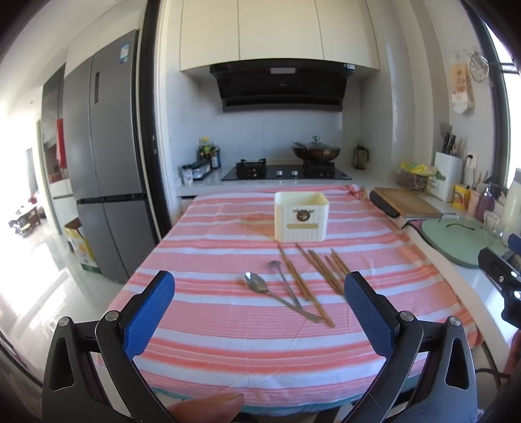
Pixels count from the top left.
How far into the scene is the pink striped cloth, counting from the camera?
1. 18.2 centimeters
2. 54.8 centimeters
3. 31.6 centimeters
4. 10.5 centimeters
3.
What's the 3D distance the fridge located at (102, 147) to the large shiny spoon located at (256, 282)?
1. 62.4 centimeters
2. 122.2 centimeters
2.
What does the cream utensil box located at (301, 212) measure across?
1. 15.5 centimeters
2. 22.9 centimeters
1.
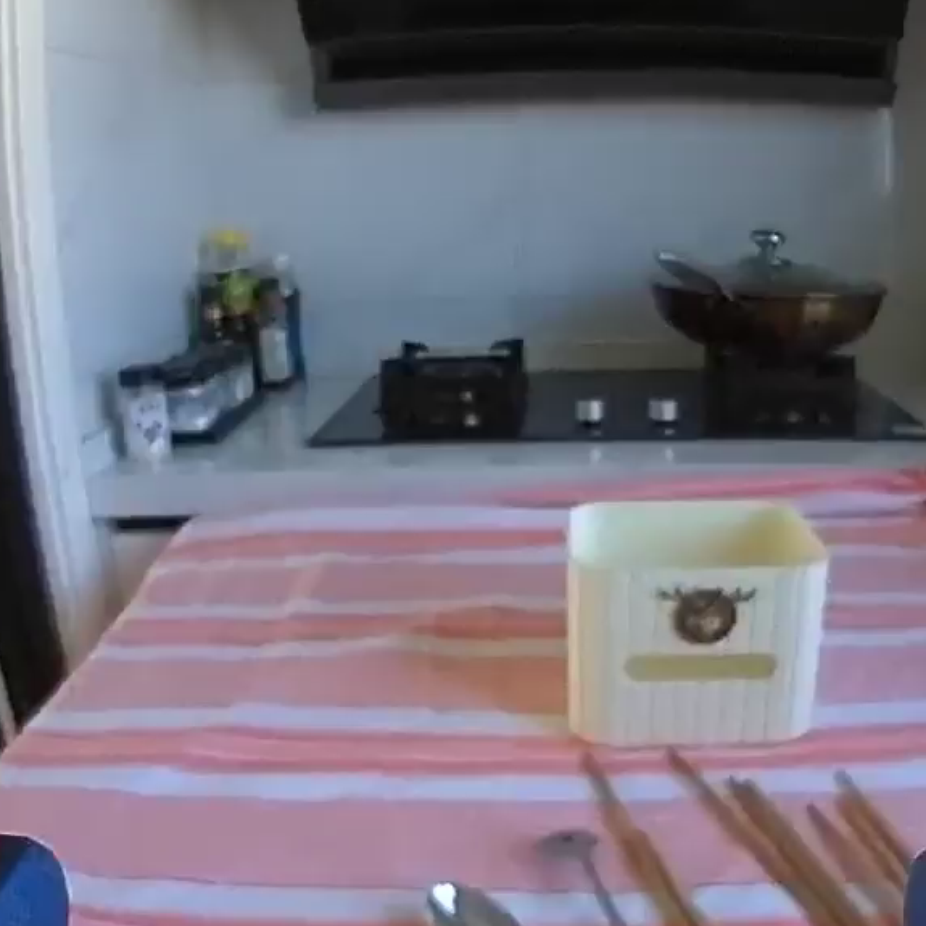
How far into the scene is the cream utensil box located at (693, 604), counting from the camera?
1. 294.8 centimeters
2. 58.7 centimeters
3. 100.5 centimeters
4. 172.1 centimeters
2.
